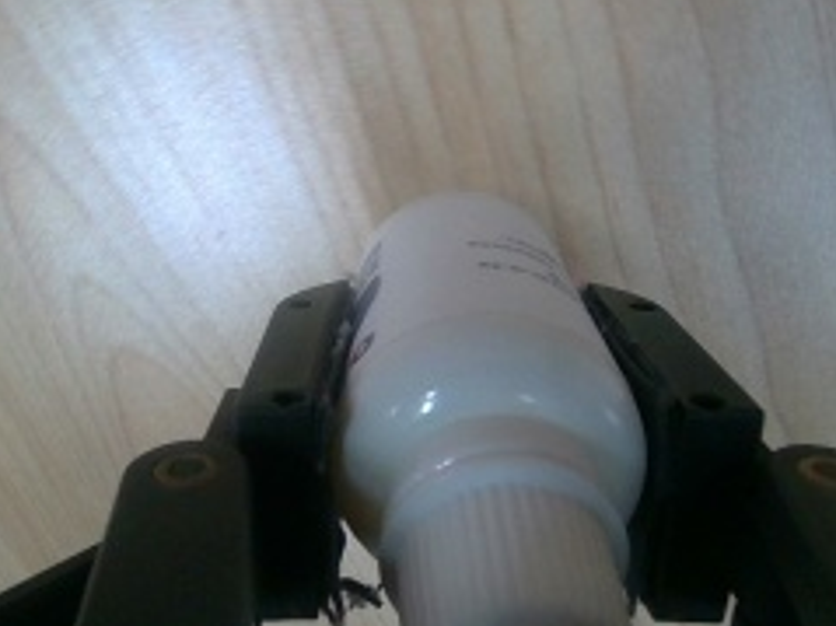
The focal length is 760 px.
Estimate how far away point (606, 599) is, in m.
0.062
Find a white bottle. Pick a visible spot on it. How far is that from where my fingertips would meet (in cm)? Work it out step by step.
Where the fingertips would meet: pixel (446, 372), depth ≈ 11.2 cm
White bottle: pixel (487, 466), depth ≈ 6.8 cm
Ahead = object depth − fingertip depth = 6.8 − 11.2 = -4.4 cm
Right of the fingertips ≈ 0.0 cm
Down from the fingertips ≈ 0.5 cm
Straight-line distance = √(ahead² + right² + down²) = √((-4.4)² + 0.0² + 0.5²) = 4.4 cm
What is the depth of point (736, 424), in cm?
7.4
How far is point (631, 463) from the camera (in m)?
0.076
